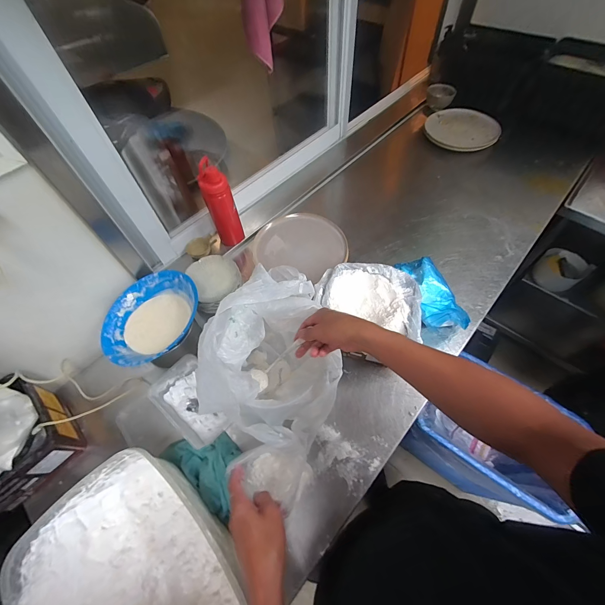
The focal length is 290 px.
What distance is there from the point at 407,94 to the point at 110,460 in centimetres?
149.8

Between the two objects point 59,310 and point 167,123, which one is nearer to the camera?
point 59,310

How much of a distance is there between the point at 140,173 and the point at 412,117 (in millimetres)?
1017

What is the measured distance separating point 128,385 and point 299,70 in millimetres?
1826

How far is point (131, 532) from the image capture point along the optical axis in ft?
1.689

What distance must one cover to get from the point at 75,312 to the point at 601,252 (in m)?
1.646

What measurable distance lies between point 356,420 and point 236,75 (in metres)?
1.993

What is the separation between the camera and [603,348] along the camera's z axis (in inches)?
44.00

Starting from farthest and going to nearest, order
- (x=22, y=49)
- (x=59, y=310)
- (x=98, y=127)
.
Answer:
(x=59, y=310) > (x=98, y=127) > (x=22, y=49)

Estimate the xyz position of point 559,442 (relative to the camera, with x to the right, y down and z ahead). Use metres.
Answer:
(0.256, 0.139, 0.291)

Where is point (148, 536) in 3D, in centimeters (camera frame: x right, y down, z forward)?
(-27.2, 41.2, 51.3)

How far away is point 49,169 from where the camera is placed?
0.449 metres

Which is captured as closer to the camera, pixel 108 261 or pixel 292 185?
pixel 108 261

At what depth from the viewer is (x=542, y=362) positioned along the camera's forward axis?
1363 millimetres

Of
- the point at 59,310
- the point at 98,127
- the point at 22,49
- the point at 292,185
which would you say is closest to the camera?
the point at 22,49

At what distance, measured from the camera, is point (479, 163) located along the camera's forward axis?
1040 mm

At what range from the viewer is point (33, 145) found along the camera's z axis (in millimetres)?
421

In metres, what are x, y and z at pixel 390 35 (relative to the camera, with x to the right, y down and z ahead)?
(0.470, -1.430, 1.563)

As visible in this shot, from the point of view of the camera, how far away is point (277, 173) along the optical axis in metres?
0.980

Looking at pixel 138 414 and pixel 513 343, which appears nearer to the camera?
pixel 138 414

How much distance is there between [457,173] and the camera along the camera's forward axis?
3.310ft

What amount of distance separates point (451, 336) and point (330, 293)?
0.306 m

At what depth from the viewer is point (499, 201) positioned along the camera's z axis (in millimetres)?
907
